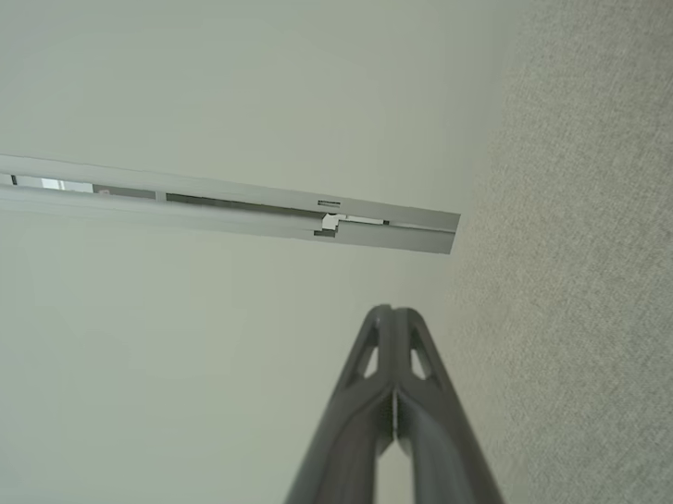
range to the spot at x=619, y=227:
18.4 cm
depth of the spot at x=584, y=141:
21.9 cm
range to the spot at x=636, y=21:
19.1 cm
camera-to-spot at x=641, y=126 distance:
17.9 cm
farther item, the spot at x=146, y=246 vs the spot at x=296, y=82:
The spot at x=146, y=246
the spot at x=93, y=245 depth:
58.0 cm
